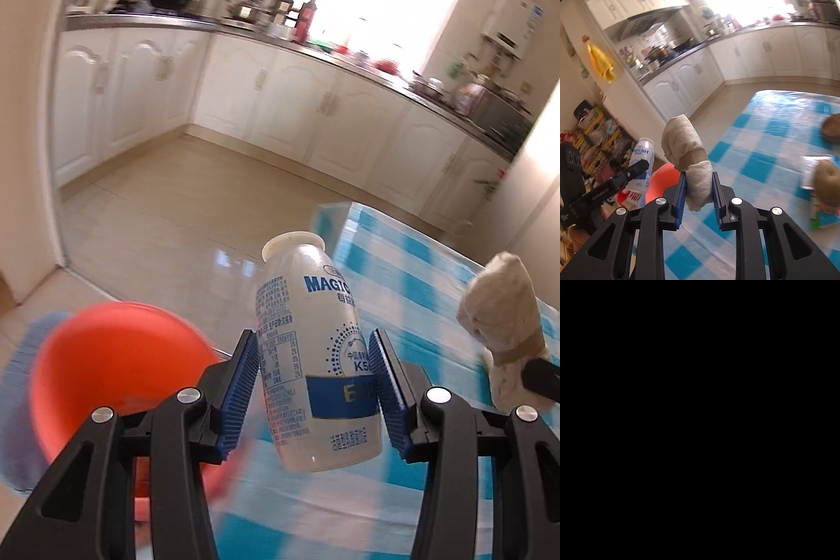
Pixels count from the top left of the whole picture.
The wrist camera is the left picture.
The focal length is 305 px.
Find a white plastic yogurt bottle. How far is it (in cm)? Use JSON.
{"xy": [314, 354], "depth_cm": 9.6}
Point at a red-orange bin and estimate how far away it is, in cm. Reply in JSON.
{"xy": [121, 374], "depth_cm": 30.4}
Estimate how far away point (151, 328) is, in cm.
29.9
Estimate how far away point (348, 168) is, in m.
1.78
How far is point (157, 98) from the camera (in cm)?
127.4
